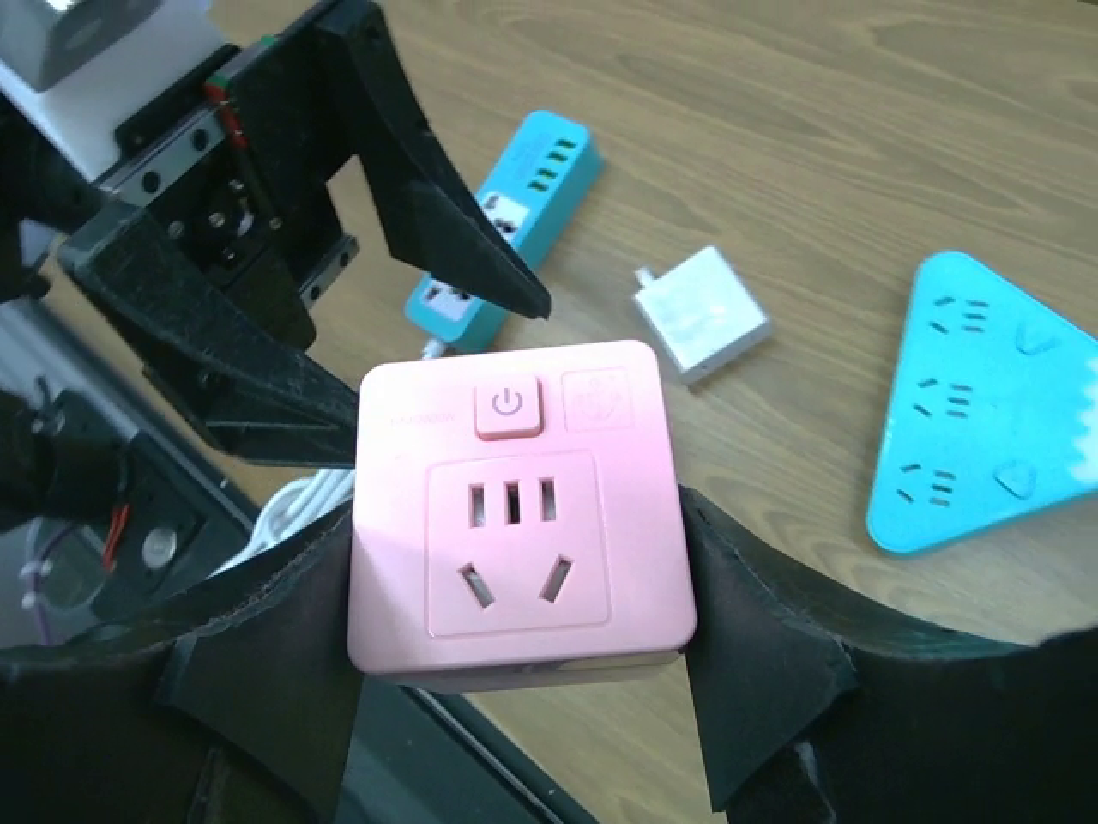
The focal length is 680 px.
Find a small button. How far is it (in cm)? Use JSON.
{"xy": [508, 402], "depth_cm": 12.5}
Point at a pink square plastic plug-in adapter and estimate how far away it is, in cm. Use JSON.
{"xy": [520, 548], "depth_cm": 11.7}
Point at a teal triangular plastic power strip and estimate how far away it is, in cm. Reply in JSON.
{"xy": [989, 442], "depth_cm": 30.2}
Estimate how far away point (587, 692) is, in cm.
37.5
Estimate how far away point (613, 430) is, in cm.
12.4
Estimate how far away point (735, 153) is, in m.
0.411
